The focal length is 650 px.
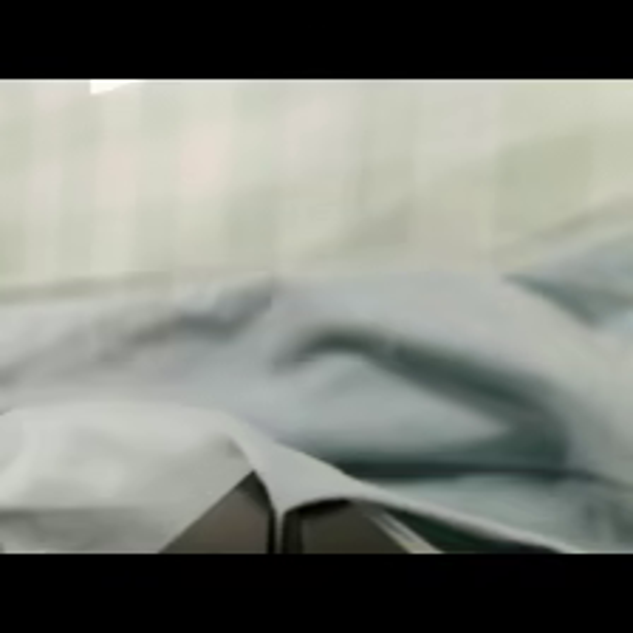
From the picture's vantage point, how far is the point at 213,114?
1.246 ft

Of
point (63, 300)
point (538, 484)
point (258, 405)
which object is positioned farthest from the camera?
point (63, 300)

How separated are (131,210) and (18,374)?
15.0 centimetres

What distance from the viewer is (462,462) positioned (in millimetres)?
293

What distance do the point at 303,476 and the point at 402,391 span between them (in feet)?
0.459

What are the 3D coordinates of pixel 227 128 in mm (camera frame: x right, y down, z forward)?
(-27, -129, 373)

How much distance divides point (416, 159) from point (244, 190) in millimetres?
102

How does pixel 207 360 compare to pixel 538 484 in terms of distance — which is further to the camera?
pixel 207 360

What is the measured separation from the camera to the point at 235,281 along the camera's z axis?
36.7 centimetres

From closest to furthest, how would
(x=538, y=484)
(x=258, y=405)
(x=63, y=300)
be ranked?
(x=538, y=484), (x=258, y=405), (x=63, y=300)

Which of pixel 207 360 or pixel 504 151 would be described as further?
pixel 207 360

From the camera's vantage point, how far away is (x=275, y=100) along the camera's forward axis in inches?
13.96

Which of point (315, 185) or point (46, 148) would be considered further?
point (46, 148)

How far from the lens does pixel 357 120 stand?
1.068 feet

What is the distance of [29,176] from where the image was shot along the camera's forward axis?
0.482 m

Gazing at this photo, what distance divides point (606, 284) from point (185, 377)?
0.757 feet

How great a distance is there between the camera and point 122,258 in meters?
0.420

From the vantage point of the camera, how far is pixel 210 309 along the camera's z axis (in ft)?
1.235

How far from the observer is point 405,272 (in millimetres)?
307

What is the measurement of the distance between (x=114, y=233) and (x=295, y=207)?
0.141 metres

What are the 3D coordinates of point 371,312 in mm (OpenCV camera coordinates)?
(47, -20, 315)

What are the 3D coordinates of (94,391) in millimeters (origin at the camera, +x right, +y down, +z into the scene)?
(-119, 26, 428)

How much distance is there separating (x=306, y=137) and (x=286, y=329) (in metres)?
0.102
